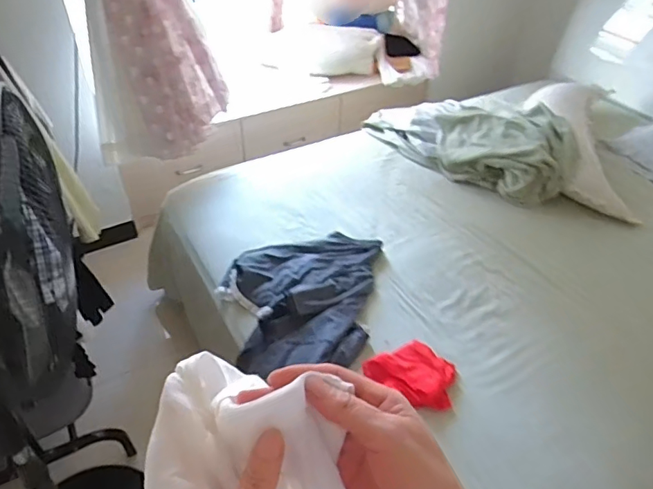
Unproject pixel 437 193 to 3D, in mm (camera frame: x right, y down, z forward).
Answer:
(365, -168, 1637)

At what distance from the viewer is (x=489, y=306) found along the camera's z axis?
1328mm

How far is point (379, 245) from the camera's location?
4.676 feet

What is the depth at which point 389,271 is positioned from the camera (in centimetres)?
138.8

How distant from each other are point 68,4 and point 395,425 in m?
1.73

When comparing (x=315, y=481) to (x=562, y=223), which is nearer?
(x=315, y=481)

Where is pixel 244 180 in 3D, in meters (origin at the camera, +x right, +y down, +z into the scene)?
(-0.267, -0.208, 1.636)

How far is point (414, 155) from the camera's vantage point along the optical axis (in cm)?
178.4

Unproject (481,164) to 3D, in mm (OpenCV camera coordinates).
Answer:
(519, -269, 1671)

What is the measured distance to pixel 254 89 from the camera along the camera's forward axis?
7.334ft

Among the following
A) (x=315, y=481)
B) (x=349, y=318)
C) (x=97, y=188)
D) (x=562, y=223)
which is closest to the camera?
(x=315, y=481)

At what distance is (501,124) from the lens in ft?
5.38

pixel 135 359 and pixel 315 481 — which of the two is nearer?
pixel 315 481

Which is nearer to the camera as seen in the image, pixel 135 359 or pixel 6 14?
pixel 6 14

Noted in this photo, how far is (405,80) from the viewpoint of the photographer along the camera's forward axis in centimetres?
234.4

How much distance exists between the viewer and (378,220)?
5.070ft

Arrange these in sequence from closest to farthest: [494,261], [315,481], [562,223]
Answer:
[315,481]
[494,261]
[562,223]

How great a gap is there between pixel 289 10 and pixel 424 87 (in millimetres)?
793

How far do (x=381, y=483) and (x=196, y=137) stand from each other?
64.20 inches

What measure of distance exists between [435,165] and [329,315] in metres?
0.79

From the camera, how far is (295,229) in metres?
1.49

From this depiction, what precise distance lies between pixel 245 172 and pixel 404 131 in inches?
23.43

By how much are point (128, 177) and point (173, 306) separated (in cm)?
60.1
